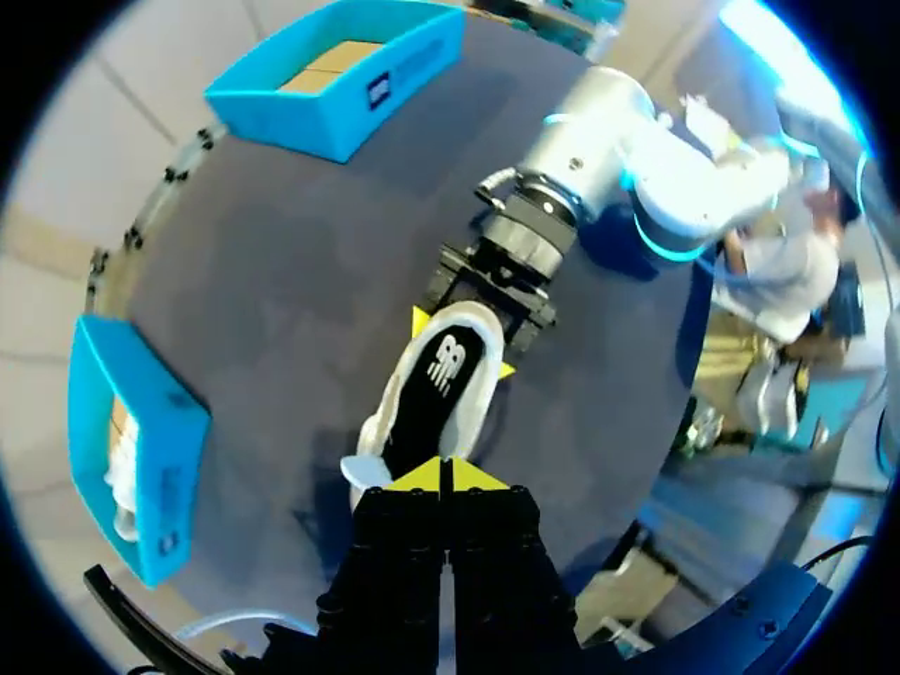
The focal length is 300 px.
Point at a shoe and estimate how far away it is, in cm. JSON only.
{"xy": [452, 404], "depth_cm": 30.6}
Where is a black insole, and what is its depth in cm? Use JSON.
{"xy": [445, 366], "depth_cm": 30.1}
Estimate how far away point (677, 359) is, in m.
0.366
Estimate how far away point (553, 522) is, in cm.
33.8
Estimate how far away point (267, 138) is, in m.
0.334
